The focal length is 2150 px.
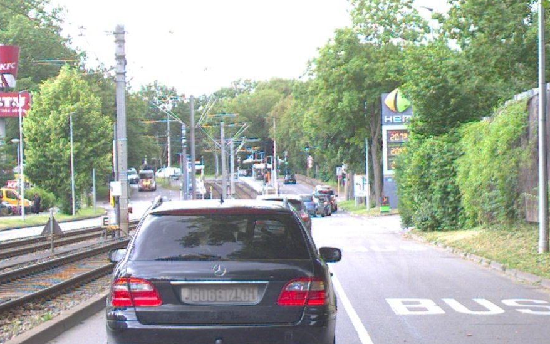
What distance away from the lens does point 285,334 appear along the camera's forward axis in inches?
603

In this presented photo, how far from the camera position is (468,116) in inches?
2833

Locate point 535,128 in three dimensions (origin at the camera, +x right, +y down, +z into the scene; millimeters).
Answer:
(6391, -1048, 52789)

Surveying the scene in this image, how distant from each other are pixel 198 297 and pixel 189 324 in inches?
18.3

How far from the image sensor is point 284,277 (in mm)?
15359

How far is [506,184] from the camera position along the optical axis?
2259 inches

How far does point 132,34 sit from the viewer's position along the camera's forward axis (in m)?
75.9

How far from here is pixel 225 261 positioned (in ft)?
50.4

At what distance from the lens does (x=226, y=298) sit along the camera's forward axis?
15376mm

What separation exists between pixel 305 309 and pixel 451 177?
181ft

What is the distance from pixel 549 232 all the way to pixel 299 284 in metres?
35.4

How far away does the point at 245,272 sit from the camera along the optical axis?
15399 millimetres

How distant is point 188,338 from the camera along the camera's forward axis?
1532 centimetres

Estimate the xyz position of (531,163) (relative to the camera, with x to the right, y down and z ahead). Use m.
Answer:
(6.37, -0.22, 53.27)

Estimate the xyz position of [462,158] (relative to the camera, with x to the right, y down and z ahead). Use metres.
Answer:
(6.06, -0.42, 69.46)
